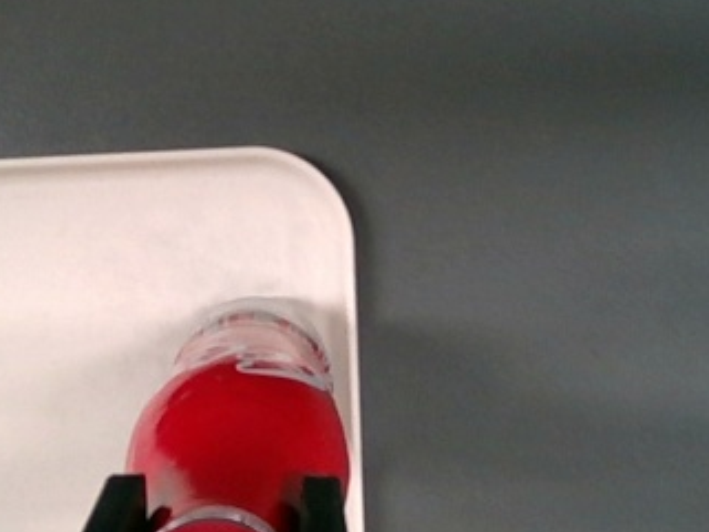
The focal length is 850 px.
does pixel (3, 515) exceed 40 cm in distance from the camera nope
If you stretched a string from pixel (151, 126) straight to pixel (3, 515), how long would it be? around 14.8 cm
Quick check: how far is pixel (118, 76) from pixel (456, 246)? around 12.4 cm
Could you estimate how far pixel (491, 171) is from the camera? around 28.1 cm
